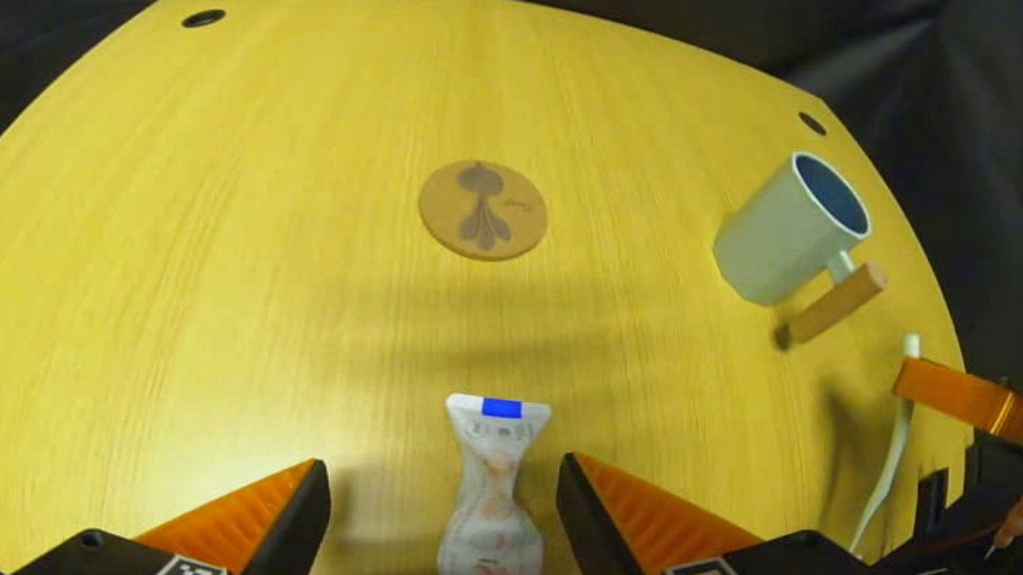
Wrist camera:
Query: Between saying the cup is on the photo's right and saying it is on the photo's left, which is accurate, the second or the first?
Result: the first
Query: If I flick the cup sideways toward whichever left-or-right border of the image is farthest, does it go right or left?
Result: left
